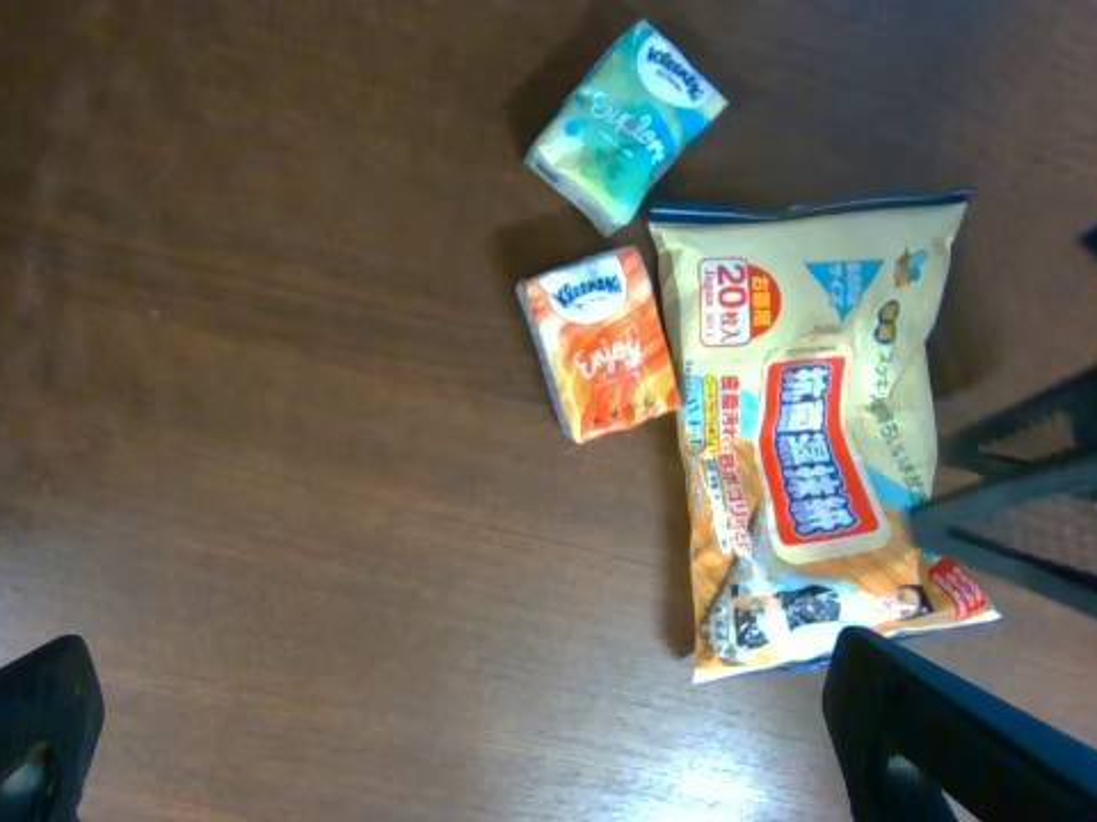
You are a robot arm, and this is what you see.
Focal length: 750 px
Input: open gripper how much for the orange pack near <590, 309>?
1) 32 mm
2) 52 mm
Output: 2)
Input: What's the span of the orange pack near <590, 309> along its longest direction?
1) 46 mm
2) 192 mm
3) 74 mm
4) 119 mm
Output: 3)
Input: how far away is the bag near <803, 288> from the camera in this shot
1) 161 mm
2) 319 mm
Output: 2)
Input: What distance separates the bag near <803, 288> from the orange pack near <590, 309>?
1) 324 mm
2) 175 mm
3) 602 mm
4) 94 mm
Output: 4)
